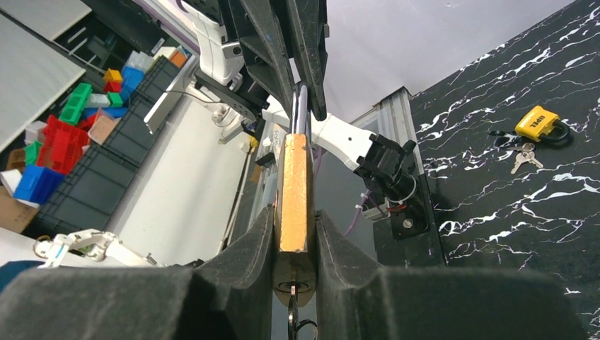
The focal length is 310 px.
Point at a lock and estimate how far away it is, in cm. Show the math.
Location: (540, 120)
Edge pixels: (537, 141), (551, 112)
Size in pixels = √((551 - 537)² + (141 - 112)²) = 32 px
Physical size ≈ 4.6 cm
Depth = focal length · physical size / size in pixels = 310 · 4.6 / 32 = 44.6 cm
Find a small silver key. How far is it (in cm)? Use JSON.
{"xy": [528, 146], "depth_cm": 48.4}
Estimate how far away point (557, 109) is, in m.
0.48
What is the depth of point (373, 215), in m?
0.62
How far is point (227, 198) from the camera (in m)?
2.81
